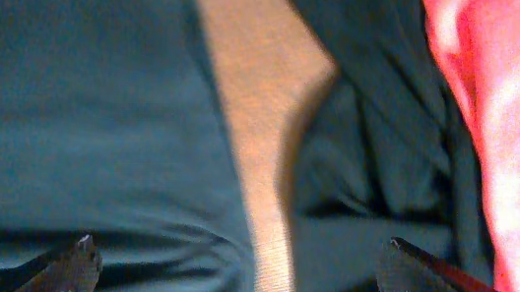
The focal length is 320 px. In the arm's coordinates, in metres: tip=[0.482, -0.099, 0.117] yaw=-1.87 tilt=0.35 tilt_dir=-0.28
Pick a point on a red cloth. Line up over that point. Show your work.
Red cloth: pixel (495, 107)
Where the gripper would land: (239, 172)
Gap right in the picture ≈ 0.146 m
Gap up in the picture ≈ 0.044 m
Picture right, in the arm's axes = (cos(yaw), sin(yaw)) = (cos(-1.87), sin(-1.87)) = (-0.295, -0.956)
Picture up, in the arm's axes = (-sin(yaw), cos(yaw)) = (0.956, -0.295)
Move = gap right × picture right + gap up × picture up = 0.146 × (-0.295, -0.956) + 0.044 × (0.956, -0.295) = (-0.001, -0.153) m
Target = tip + move = (0.482, -0.099) + (-0.001, -0.153) = (0.481, -0.252) m
Distance to move = √((-0.001)² + (-0.153)²) = 0.153 m
Lined up before the move (within 0.02 m)? 0.153 ≥ 0.02, so no
